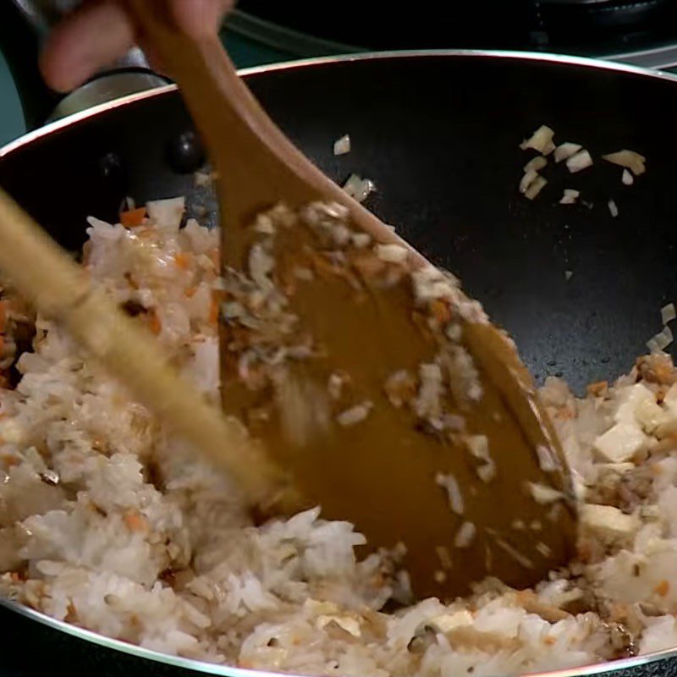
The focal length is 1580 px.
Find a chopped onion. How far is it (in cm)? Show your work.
Location: (628, 161)
Opposite edges: (602, 155), (646, 167)
Apparent size = √((646 - 602)² + (167 - 155)²) = 46 px
Actual size ≈ 1.2 cm
Distance = focal length × actual size / apparent size = 1580 × 1.2 / 46 = 41.2 cm
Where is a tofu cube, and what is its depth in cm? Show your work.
Location: (608, 522)
Opposite edges: (580, 514), (636, 530)
Apparent size = √((636 - 580)² + (530 - 514)²) = 58 px
Actual size ≈ 1.5 cm
Distance = focal length × actual size / apparent size = 1580 × 1.5 / 58 = 40.9 cm
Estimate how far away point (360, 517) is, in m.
0.40
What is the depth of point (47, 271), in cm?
34.1
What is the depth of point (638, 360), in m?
0.44
